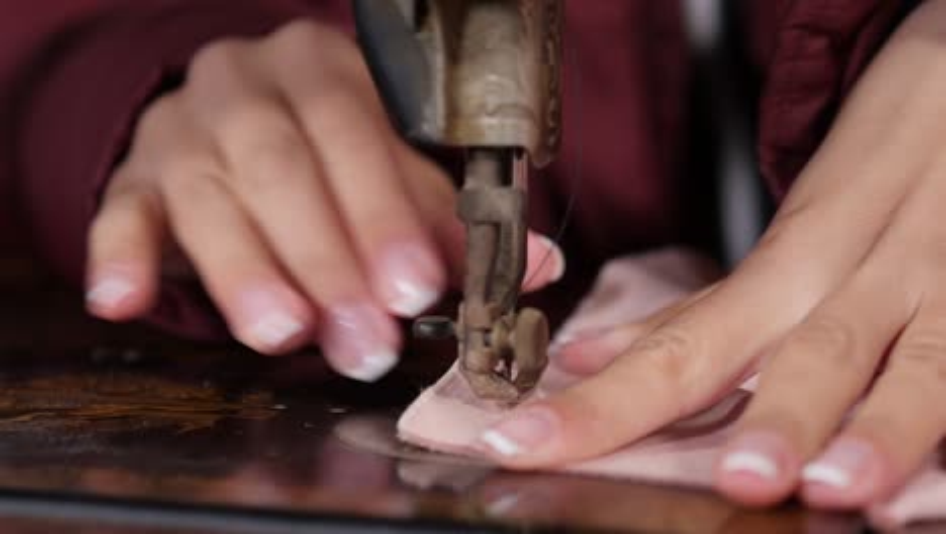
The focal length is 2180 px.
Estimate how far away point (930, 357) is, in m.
0.373
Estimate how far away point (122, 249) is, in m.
0.438
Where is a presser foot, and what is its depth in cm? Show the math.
Position in the image: (496, 352)
Opposite edges: (415, 330), (546, 365)
Size in the image = √((546 - 415)² + (365 - 330)²) = 136 px
Actual size ≈ 2.3 cm
Distance = focal length · actual size / size in the image = 2180 · 2.3 / 136 = 36.9 cm
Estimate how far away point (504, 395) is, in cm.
37.8
